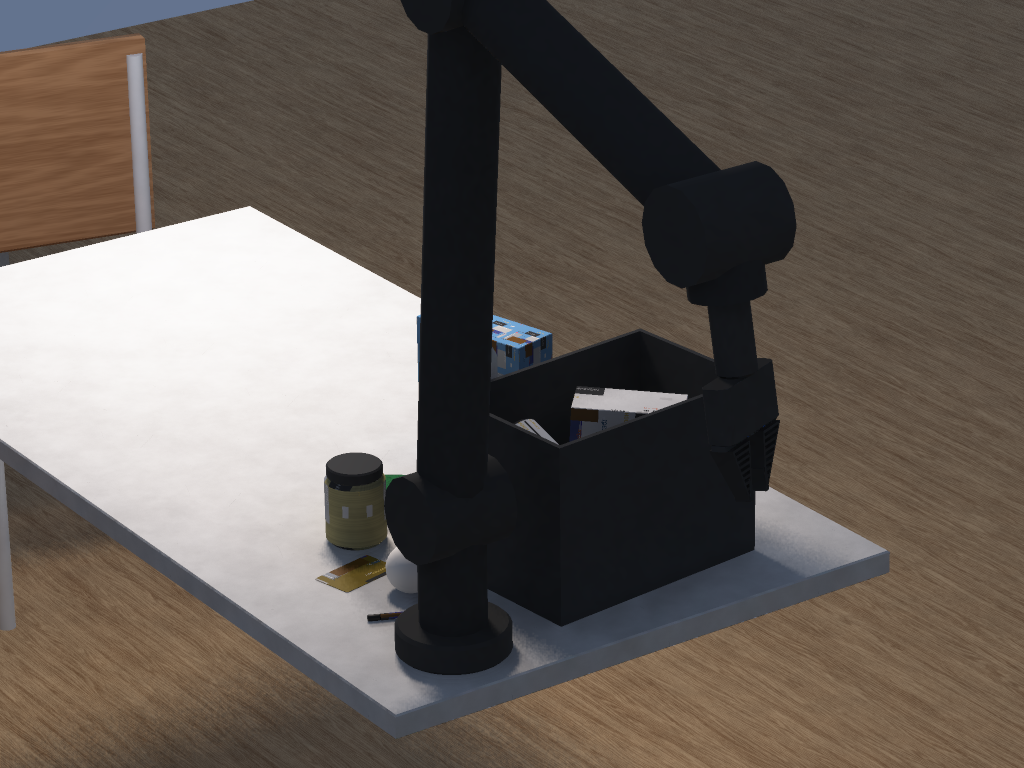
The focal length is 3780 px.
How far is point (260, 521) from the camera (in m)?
4.52
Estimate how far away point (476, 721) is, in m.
5.88
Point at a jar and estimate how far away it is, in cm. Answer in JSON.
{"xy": [355, 501], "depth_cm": 441.4}
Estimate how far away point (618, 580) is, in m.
4.29
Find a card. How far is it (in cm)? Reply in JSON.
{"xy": [355, 574], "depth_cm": 438.4}
